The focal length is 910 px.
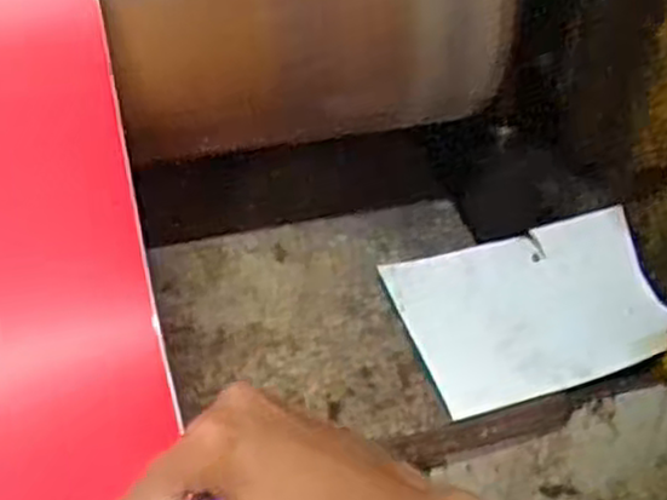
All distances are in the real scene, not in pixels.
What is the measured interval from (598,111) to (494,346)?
0.222 meters

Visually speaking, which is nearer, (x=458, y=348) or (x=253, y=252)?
(x=458, y=348)

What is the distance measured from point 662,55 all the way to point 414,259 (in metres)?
0.251

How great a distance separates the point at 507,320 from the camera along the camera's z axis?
2.402 ft

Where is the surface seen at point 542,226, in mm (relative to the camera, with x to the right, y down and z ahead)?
(180, -20, 789)

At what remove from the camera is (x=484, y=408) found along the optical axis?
67.3 cm

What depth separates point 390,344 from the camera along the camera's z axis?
71.5 centimetres

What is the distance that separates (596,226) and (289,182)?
10.48 inches

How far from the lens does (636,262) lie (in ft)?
2.567

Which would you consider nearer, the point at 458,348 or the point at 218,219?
the point at 458,348

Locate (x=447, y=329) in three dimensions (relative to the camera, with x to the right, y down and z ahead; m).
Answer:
(0.090, 0.063, 0.718)

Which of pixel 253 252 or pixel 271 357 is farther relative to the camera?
pixel 253 252

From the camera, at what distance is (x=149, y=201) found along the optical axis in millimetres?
759

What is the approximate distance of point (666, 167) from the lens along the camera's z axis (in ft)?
2.407

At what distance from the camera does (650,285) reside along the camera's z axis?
78.1cm

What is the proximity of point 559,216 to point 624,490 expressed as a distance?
0.790ft

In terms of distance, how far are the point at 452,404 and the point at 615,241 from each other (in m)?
0.225

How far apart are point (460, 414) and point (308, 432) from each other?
1.115 ft

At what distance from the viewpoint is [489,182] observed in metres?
0.821

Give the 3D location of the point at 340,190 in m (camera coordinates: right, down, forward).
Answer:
(0.006, -0.053, 0.810)

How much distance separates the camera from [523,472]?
0.724 metres
